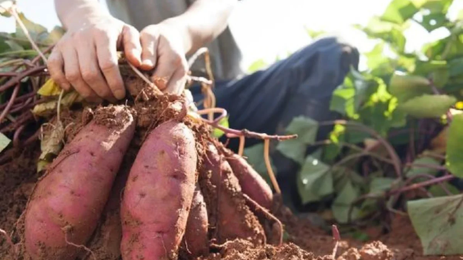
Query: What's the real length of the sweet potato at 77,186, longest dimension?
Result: Approximately 18 centimeters.
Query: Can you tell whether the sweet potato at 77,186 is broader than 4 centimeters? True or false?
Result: True.
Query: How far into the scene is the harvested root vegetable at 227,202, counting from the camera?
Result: Approximately 102 centimeters.
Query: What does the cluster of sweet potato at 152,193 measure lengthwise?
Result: Approximately 24 centimeters.
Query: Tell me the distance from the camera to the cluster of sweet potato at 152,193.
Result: Approximately 91 centimeters.
